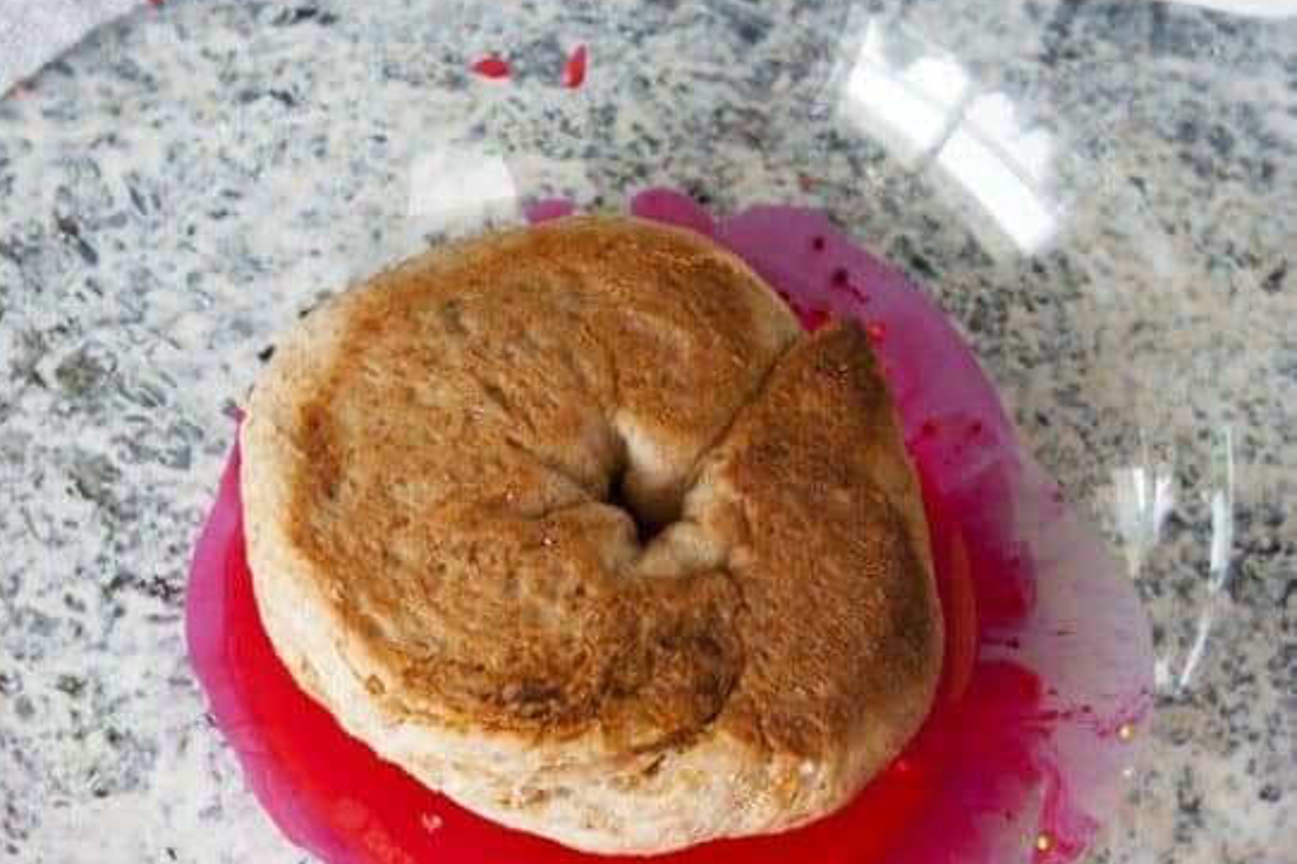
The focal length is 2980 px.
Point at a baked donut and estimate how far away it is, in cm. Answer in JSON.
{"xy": [594, 534], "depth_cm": 36.7}
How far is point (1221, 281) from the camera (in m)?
0.436
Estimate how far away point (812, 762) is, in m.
0.364
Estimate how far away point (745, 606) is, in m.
0.368
